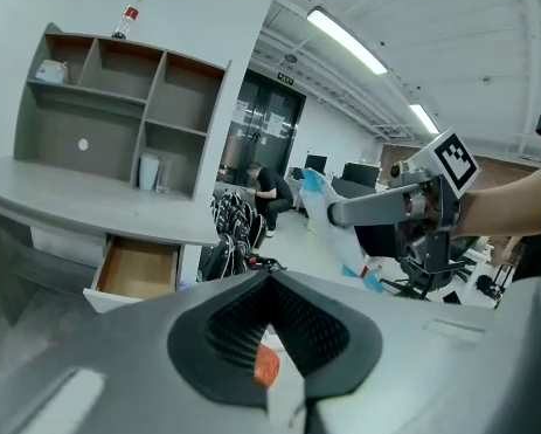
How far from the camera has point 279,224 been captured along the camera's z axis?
3.248m

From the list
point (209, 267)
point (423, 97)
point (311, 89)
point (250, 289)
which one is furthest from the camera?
point (311, 89)

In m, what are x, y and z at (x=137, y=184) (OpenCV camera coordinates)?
(-0.561, -0.119, 0.630)

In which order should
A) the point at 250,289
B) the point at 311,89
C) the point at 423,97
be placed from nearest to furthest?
the point at 250,289 < the point at 423,97 < the point at 311,89

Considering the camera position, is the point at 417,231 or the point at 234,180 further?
the point at 234,180

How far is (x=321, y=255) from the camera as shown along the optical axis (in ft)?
7.932

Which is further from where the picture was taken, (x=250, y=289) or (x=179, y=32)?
(x=179, y=32)

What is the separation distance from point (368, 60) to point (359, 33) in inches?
20.19

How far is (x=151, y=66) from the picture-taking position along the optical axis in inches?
19.70

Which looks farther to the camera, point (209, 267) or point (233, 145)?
point (233, 145)

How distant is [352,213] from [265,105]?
12.612 feet

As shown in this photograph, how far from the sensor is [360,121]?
148.73 inches

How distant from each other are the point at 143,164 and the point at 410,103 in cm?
361.9

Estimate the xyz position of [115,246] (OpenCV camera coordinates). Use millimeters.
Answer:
(-441, 101, 415)

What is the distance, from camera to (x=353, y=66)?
208.6cm

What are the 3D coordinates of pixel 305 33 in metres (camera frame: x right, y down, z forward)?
(0.510, -2.549, 1.646)

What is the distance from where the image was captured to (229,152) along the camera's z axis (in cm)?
333.5

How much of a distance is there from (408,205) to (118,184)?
0.884 metres

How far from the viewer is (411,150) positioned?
12.869 feet

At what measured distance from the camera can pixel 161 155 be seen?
0.681 m

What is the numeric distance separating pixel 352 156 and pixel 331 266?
3504 mm

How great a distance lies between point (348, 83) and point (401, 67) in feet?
3.238

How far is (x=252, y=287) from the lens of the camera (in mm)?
98
